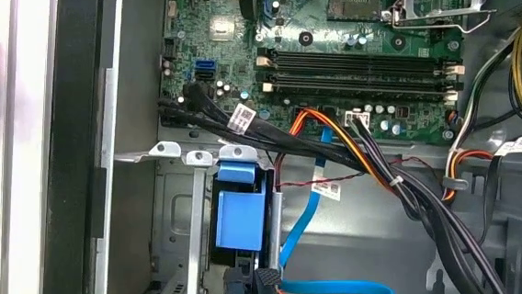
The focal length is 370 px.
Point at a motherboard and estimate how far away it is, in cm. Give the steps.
Pixel: (294, 16)
Edges: (167, 8), (463, 33)
Size in pixels = √((463 - 167)² + (33 - 8)²) = 297 px
Actual size ≈ 24.3 cm
Depth = focal length · actual size / size in pixels = 370 · 24.3 / 297 = 30.3 cm
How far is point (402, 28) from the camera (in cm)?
29.0
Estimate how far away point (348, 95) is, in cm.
29.0
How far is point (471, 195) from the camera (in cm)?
25.2
